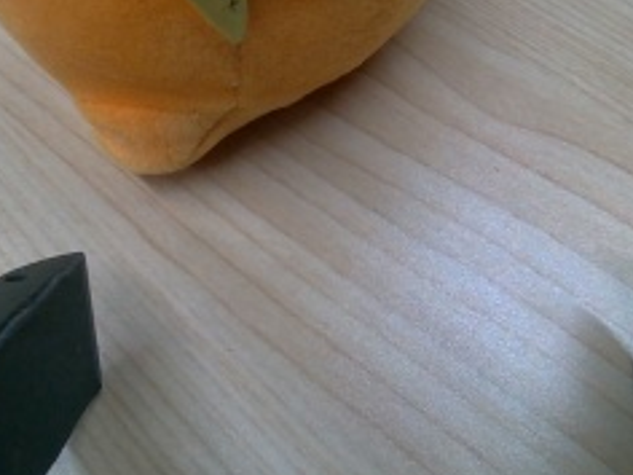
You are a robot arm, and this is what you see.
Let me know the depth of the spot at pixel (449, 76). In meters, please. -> roughly 0.126 m
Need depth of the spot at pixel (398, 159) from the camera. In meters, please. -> roughly 0.116 m
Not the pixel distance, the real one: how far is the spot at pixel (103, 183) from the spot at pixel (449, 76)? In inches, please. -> roughly 3.0 in
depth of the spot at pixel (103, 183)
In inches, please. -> roughly 4.5 in
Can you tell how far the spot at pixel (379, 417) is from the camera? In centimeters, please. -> roughly 9.4 cm
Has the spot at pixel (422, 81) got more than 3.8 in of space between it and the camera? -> yes
